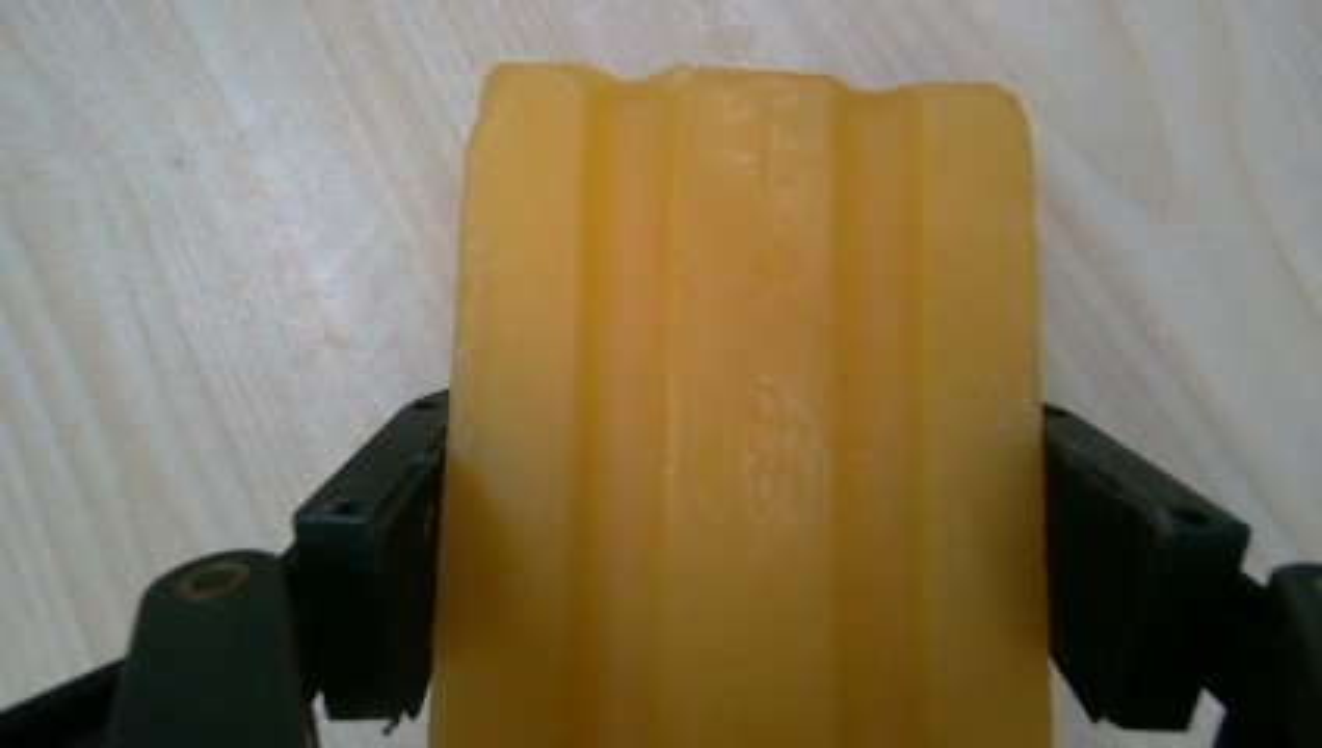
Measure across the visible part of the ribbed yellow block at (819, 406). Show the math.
Real size ~ 6.7 cm
Endpoints: (453, 406), (1036, 406)
Size in pixels = 1036 - 453 = 583 px
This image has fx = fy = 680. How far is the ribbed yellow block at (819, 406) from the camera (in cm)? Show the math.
Depth = focal length * real size / size in pixels = 680 * 6.7 / 583 = 7.8 cm
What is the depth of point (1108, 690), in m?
0.07
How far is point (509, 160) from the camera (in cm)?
7.9
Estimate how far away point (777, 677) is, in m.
0.07
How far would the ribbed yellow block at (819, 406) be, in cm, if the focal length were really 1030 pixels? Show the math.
Depth = focal length * real size / size in pixels = 1030 * 6.7 / 583 = 11.8 cm
